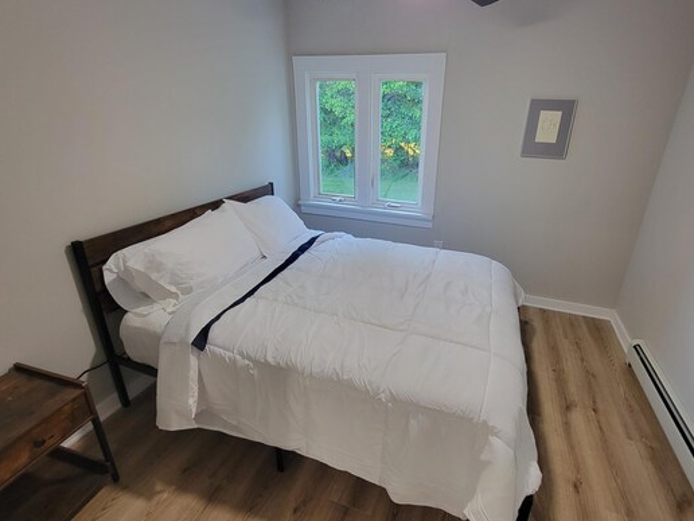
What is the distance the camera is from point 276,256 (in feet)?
7.55

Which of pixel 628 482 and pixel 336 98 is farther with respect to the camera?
pixel 336 98

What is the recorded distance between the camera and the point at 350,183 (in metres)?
3.28

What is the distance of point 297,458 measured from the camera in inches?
69.3

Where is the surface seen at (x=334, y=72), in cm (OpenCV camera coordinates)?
(-10, -164, 285)

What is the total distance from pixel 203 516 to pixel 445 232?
2.48 m

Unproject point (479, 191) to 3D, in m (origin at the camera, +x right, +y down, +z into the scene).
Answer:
(1.13, -0.59, 2.75)

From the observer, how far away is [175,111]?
2.06 metres

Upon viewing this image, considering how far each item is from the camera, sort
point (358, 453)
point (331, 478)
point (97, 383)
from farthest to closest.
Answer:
point (97, 383)
point (331, 478)
point (358, 453)

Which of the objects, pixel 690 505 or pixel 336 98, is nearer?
pixel 690 505

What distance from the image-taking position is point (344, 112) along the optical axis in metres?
3.02

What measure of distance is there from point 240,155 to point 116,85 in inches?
37.8

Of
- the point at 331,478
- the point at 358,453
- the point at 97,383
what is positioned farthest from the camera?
the point at 97,383

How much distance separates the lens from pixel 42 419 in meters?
1.34

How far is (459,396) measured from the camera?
121cm

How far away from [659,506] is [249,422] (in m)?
1.85

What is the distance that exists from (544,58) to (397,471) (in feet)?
8.82

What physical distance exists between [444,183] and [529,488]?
7.31 ft

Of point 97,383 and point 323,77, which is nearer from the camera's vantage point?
point 97,383

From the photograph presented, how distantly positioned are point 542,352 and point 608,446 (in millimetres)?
718

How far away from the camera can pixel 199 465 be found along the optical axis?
175 centimetres

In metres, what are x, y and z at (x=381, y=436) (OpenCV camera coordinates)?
(0.14, 0.66, 1.33)

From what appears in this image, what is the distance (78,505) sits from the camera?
156 centimetres
